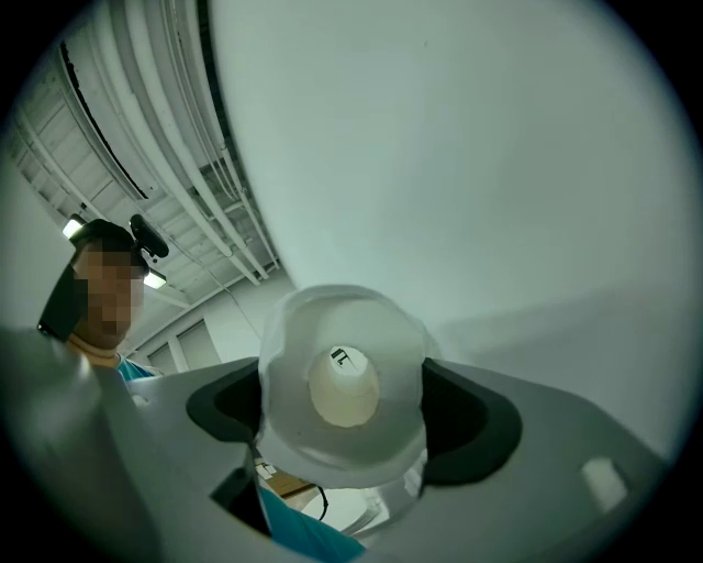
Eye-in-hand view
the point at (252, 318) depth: 2.198 m
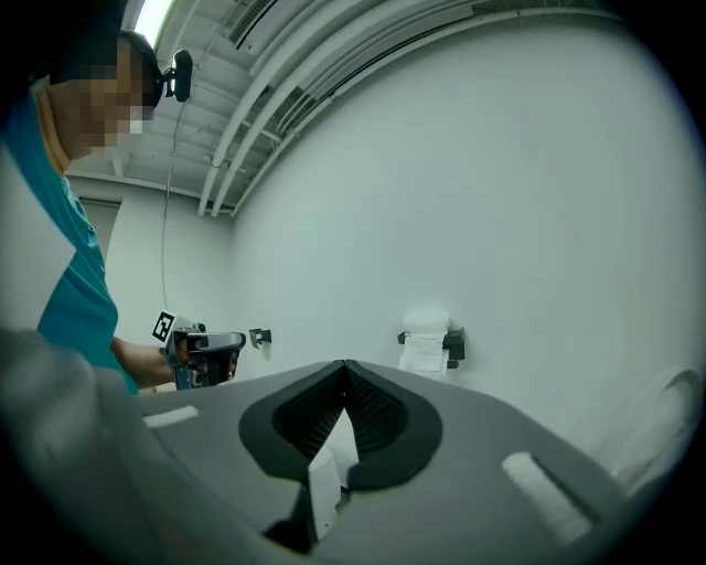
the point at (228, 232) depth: 1.912 m
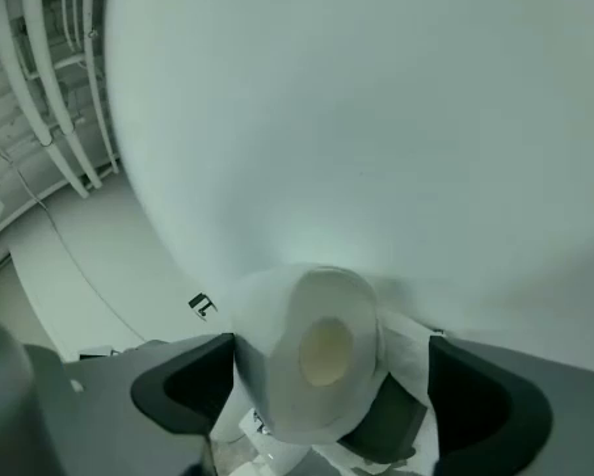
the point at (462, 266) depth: 0.085 m
